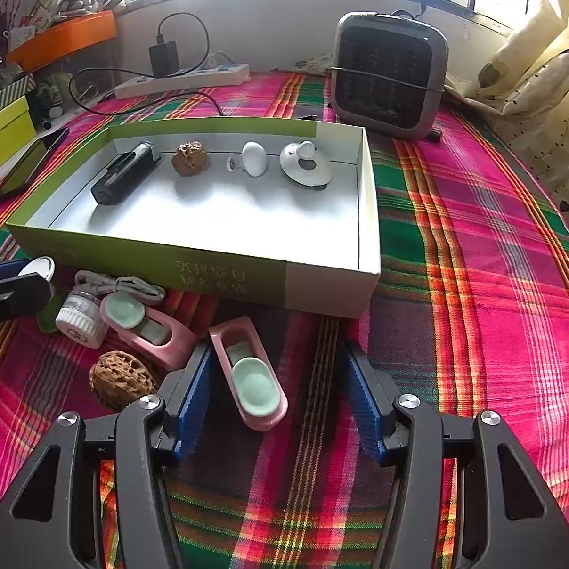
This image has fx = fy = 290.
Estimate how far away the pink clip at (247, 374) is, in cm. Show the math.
Real size: about 1.7 cm
Edges: (227, 383), (271, 365)
Apparent size = sqrt((271 - 227)^2 + (383 - 365)^2) = 48 px
Distance from the camera = focal length * real size / apparent size = 290 * 1.7 / 48 = 10.3 cm
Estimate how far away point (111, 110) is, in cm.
37.8
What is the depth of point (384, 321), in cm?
13.5
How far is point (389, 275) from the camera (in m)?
0.15
